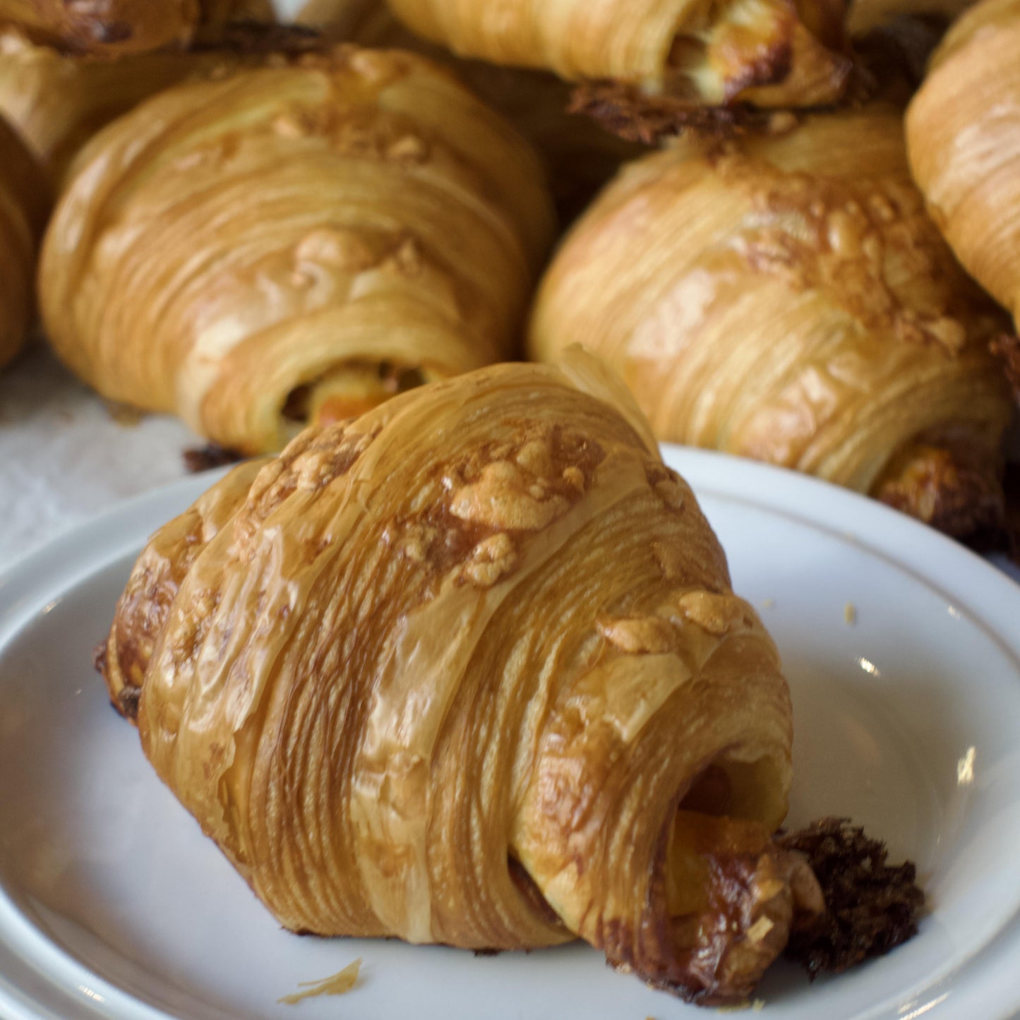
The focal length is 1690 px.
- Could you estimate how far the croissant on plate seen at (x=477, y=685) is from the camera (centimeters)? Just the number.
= 25.7
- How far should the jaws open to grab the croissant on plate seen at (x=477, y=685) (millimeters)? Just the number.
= 93
